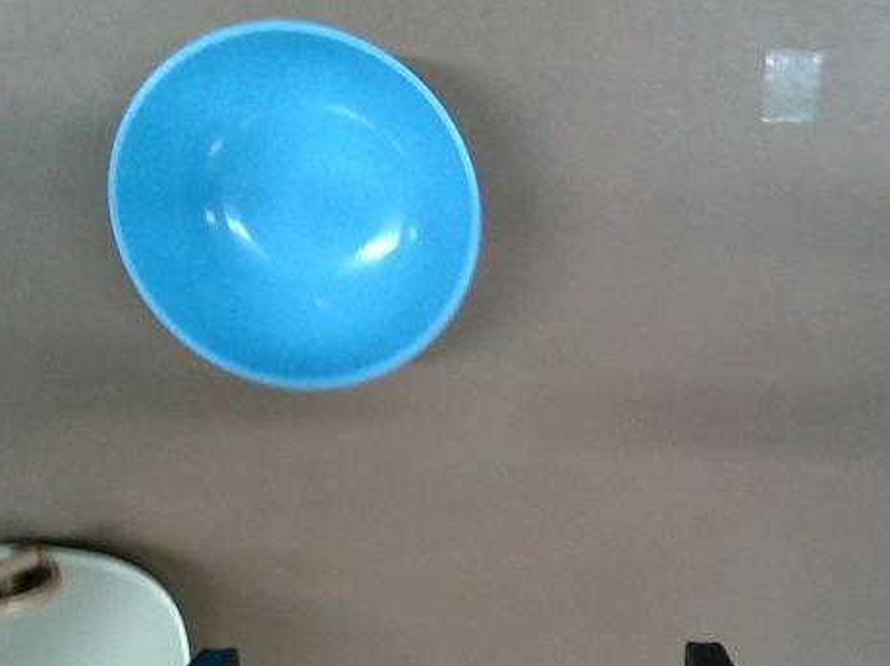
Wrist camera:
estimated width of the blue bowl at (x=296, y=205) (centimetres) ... 13.4
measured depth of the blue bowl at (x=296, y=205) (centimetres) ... 32.0
